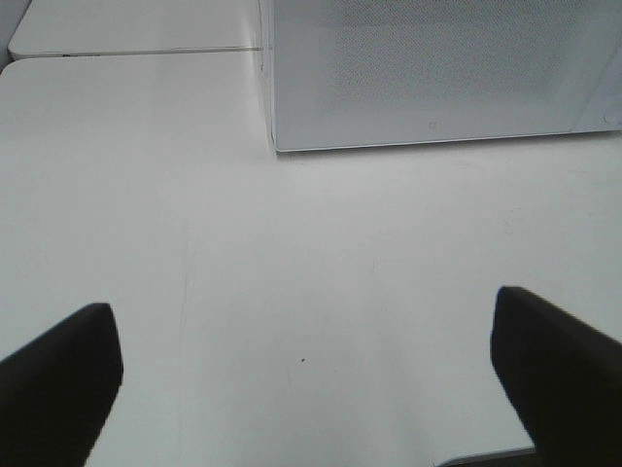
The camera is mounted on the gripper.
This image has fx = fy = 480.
Prompt: Follow the gripper's pointing line: does it get within 2 in of the microwave at (362, 72)? Answer yes or no.
Response: No.

Prompt: Robot, how far forward along the gripper's pointing direction is the microwave at (362, 72) from your fingertips? Give it in inches. Reply in plain English.
Response: Still 15.1 in.

